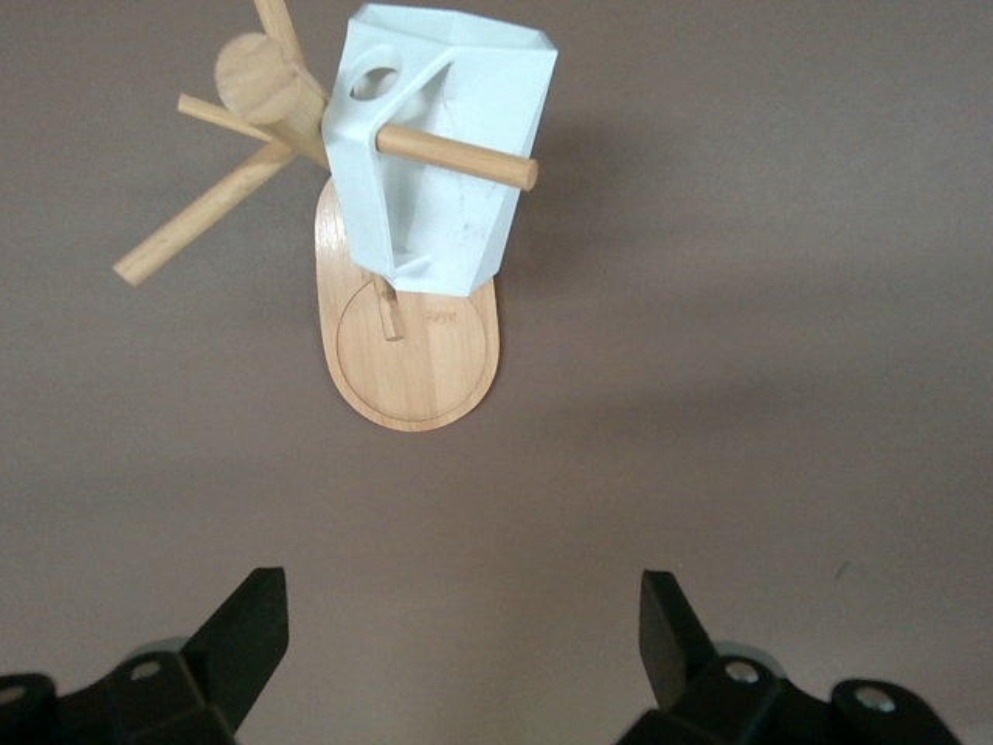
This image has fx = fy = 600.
Determine if the end effector, advanced 2.4 centimetres along its pointing direction, would still be short of the cup at (481, 101). True or false?

true

how to center the jaws on the cup at (481, 101)? left or right, up or down, how much
Reply in plain English.

Move the gripper 0.3 centimetres to the right and 15.4 centimetres up.

